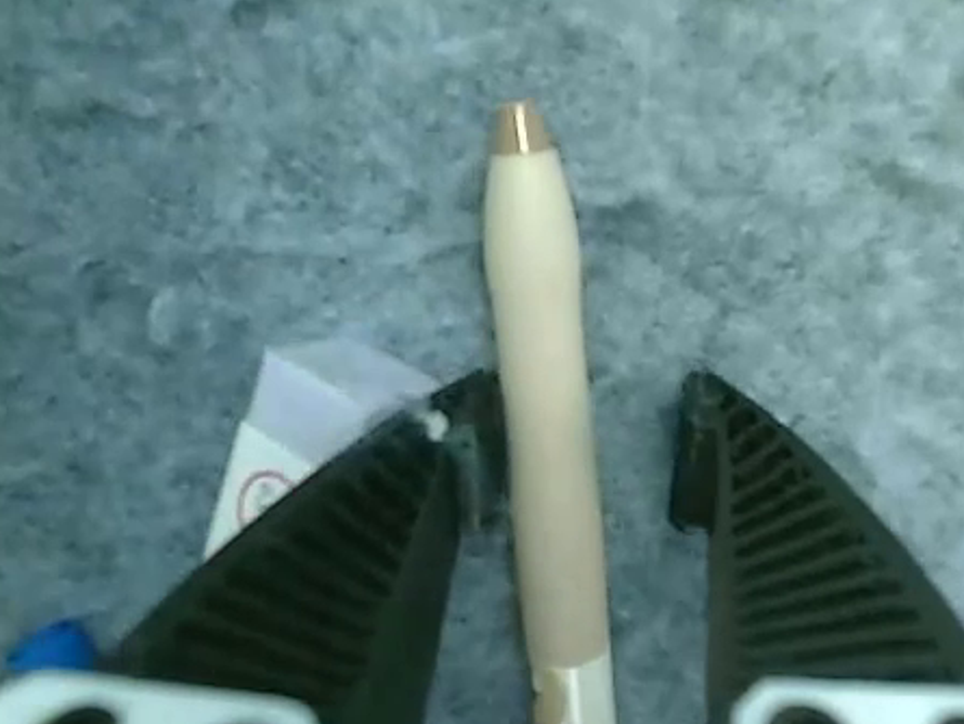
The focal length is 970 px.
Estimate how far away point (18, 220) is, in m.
0.115
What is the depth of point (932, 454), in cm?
12.1
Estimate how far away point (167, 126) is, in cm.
11.2
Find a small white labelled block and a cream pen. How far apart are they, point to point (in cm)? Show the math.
Small white labelled block: at (295, 447), depth ≈ 11.7 cm
Cream pen: at (540, 287), depth ≈ 10.5 cm
Offset in the image plane ≈ 3.6 cm
Depth offset = 11.7 - 10.5 = 1.2 cm
Distance = √(offset in the image plane² + depth offset²) = √(3.6² + 1.2²) = 3.8 cm
